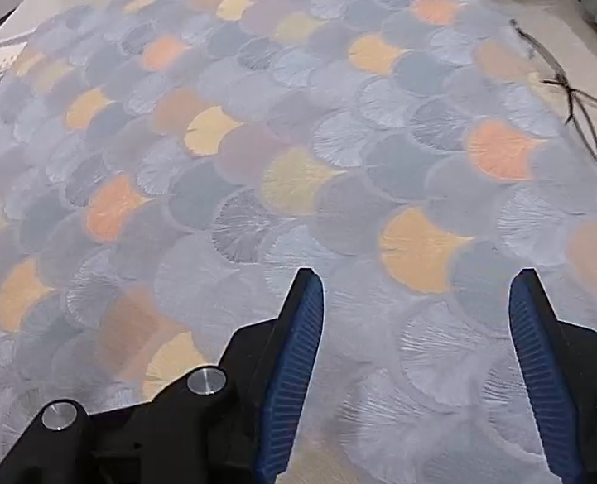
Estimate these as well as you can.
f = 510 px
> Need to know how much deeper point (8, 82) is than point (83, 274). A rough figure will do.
201mm
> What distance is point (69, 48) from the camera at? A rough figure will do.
508mm
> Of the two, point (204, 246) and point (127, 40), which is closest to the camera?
Point (204, 246)
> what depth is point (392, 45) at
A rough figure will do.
398mm
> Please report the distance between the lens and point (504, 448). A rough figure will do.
198mm
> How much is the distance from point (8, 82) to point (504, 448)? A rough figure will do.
601mm
